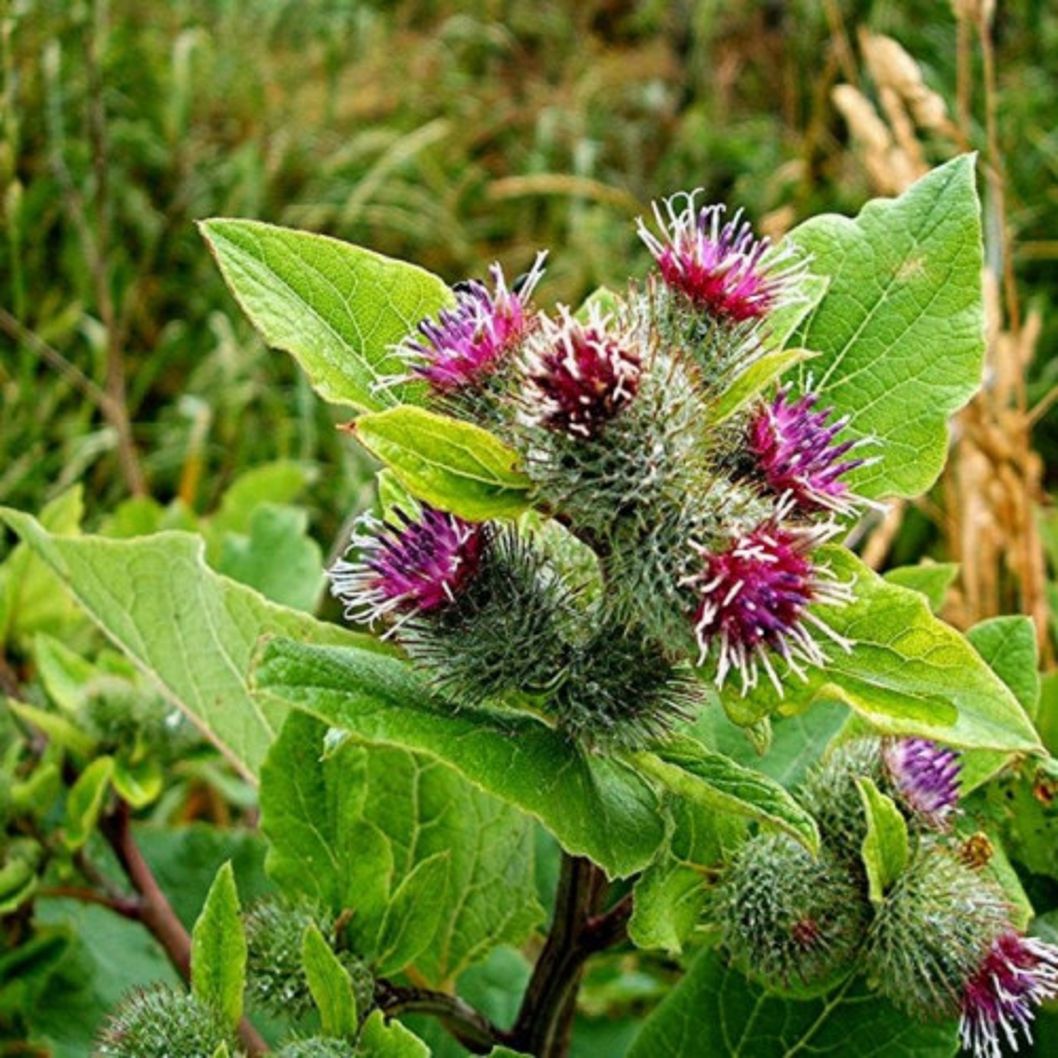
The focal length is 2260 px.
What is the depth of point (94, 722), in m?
0.48
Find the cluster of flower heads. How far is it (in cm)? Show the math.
Location: (633, 470)
Endpoints: (430, 657), (803, 271)
Span in the image = √((803 - 430)² + (657 - 271)²) = 537 px
Actual span ≈ 8.1 cm
Distance from the camera = focal length · actual span / span in the image = 2260 · 8.1 / 537 = 34.1 cm
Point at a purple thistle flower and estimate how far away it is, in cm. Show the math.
Location: (764, 604)
Endpoints: (720, 684), (817, 525)
Span in the image = √((817 - 720)² + (684 - 525)²) = 186 px
Actual span ≈ 2.7 cm
Distance from the camera = focal length · actual span / span in the image = 2260 · 2.7 / 186 = 32.8 cm
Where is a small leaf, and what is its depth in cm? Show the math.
Location: (477, 750)
Endpoints: (265, 648), (663, 834)
Span in the image = √((663 - 265)² + (834 - 648)²) = 439 px
Actual span ≈ 6.8 cm
Distance from the camera = focal length · actual span / span in the image = 2260 · 6.8 / 439 = 35.0 cm
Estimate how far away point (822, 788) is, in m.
0.40
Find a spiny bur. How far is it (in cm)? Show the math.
Location: (790, 913)
Endpoints: (735, 858), (847, 968)
Span in the image = √((847 - 735)² + (968 - 858)²) = 157 px
Actual span ≈ 2.6 cm
Distance from the camera = focal length · actual span / span in the image = 2260 · 2.6 / 157 = 37.4 cm
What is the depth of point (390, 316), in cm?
36.5
